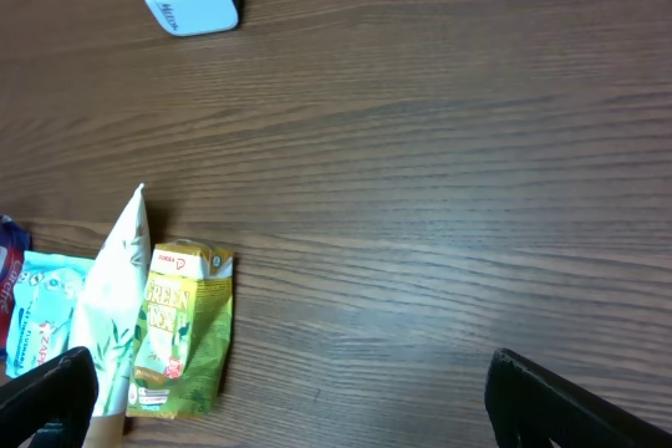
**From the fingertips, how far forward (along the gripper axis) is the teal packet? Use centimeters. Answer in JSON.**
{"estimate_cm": 23.4}

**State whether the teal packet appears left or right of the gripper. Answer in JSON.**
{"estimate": "left"}

